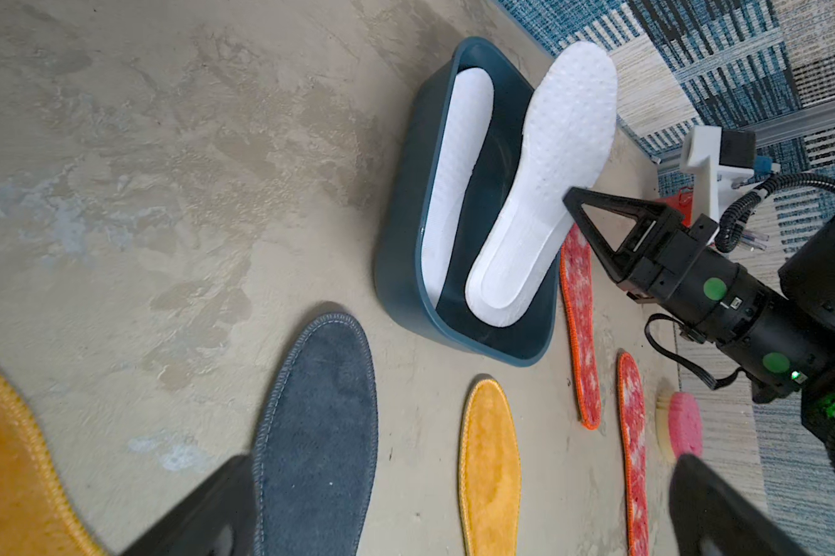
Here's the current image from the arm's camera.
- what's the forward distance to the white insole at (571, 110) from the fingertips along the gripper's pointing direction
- ~0.298m
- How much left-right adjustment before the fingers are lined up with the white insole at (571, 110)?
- 0.088m to the right
